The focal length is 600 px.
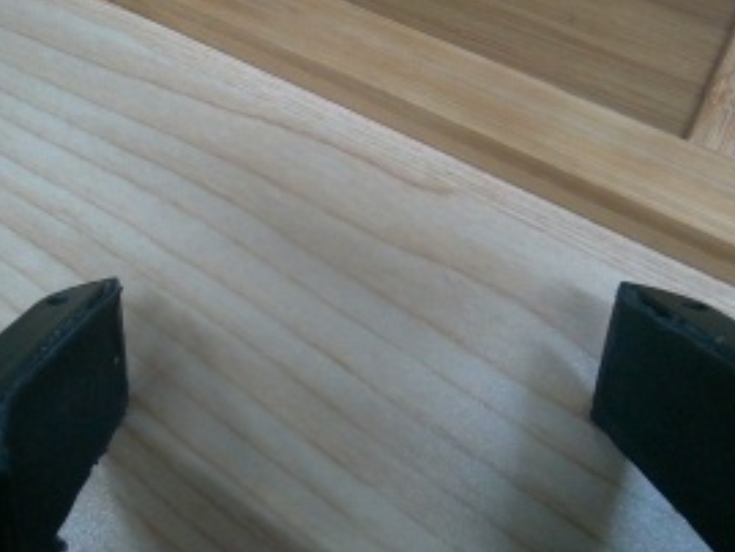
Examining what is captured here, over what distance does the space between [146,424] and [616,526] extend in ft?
0.254

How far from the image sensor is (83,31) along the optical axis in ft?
0.456

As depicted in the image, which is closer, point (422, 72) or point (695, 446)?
point (695, 446)

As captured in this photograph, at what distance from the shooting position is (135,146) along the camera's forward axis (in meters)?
0.124

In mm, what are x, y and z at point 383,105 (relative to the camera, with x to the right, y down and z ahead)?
(3, -36, 127)

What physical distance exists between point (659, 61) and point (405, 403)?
0.323ft

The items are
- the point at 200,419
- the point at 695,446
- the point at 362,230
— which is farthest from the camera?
the point at 362,230

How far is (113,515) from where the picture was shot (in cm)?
8.9

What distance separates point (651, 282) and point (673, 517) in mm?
42

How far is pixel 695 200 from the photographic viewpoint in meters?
0.116

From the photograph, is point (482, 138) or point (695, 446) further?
point (482, 138)

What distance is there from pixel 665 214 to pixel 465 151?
3.9 centimetres

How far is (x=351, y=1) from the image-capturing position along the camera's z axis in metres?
0.144

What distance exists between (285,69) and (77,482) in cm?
9.7

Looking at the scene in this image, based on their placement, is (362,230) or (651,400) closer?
(651,400)

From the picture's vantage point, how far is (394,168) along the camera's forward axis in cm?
12.7

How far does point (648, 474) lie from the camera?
0.083 meters

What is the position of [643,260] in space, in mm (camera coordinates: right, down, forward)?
(53, -3, 121)

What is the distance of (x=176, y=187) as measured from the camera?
120mm

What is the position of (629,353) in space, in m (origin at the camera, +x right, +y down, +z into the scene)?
(0.036, 0.011, 0.086)

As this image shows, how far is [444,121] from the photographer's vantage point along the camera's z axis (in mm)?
123

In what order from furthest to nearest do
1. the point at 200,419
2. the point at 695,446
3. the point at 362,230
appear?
1. the point at 362,230
2. the point at 200,419
3. the point at 695,446

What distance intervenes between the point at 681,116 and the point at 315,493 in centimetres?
10.8
